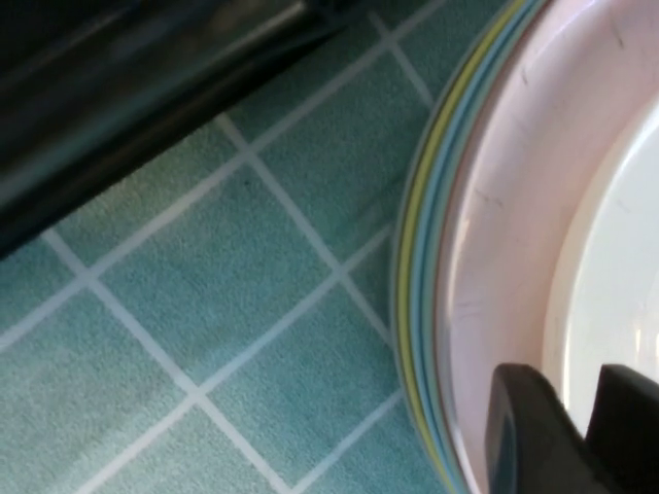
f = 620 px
Prompt: Locate a pink plate and estimate the distance from the camera (cm).
Response: 515,206, 15.7cm

Prompt: So how far away from us is the spot at pixel 627,155 in this picture, in cm? Digits only.
Response: 16.9

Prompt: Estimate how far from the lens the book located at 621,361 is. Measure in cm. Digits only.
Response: Can't see any book.

